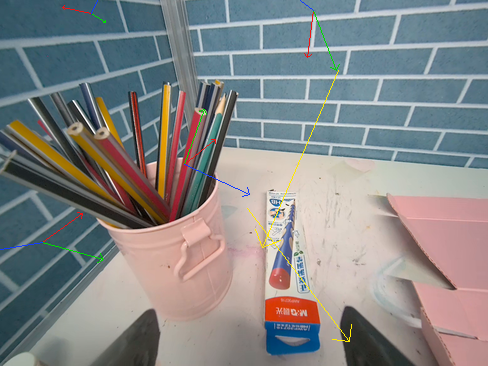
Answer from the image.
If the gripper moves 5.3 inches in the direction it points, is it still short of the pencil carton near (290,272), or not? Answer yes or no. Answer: No.
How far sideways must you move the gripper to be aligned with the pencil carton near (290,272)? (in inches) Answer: Right by 1.8 inches.
